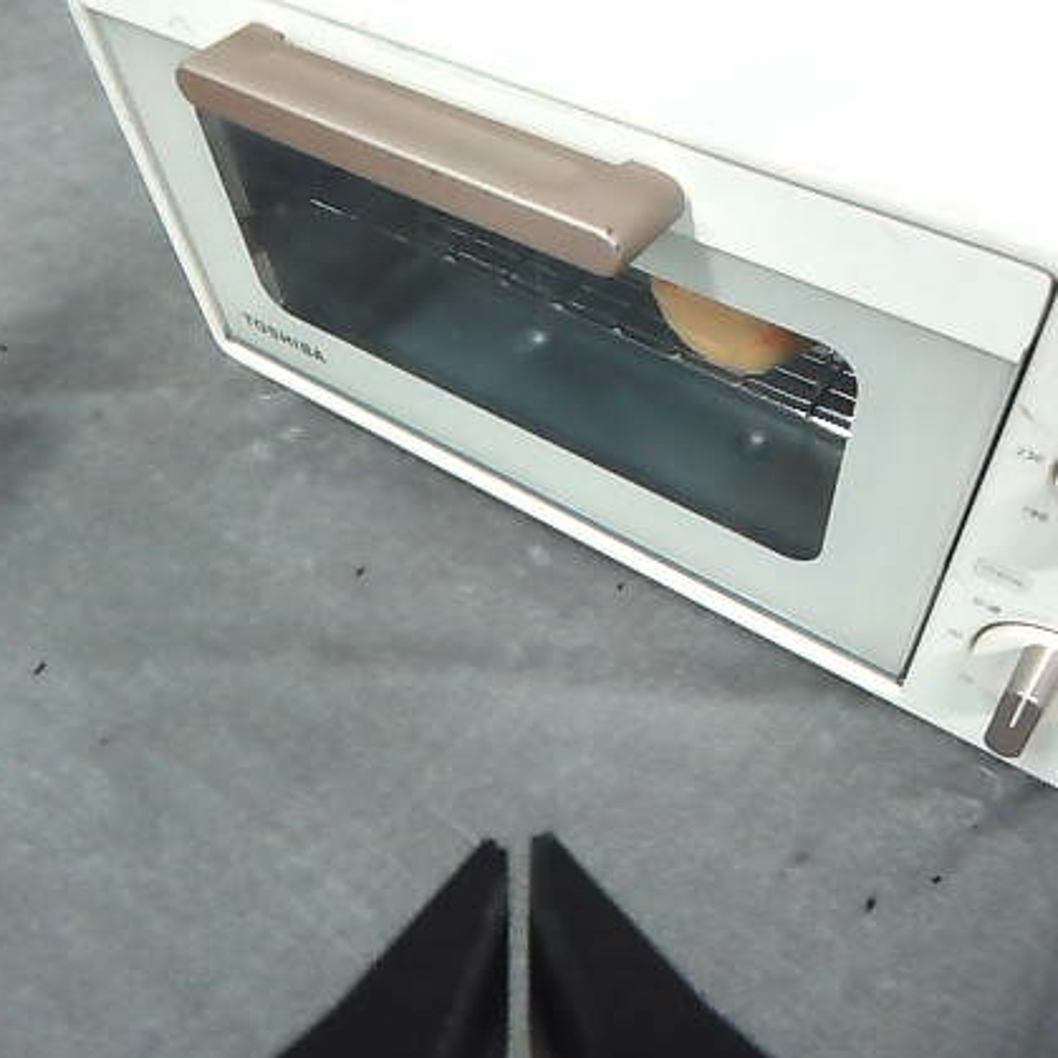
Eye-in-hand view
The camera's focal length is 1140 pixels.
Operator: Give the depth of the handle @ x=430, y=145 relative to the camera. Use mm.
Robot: 269
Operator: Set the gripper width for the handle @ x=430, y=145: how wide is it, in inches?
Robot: 1.0
